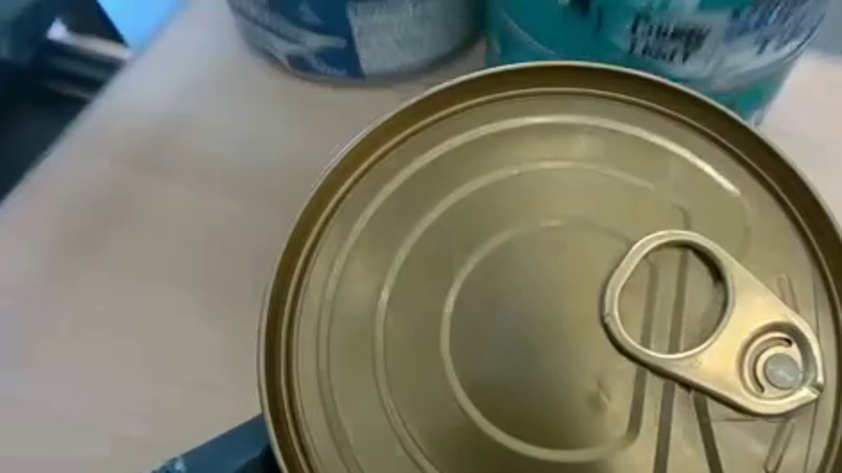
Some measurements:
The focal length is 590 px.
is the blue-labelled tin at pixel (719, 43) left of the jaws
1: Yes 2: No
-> 2
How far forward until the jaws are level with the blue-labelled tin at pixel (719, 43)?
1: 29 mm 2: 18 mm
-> 1
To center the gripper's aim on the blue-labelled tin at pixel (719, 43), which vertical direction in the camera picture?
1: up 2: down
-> 1
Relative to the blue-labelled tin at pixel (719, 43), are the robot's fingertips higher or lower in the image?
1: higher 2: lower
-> 2
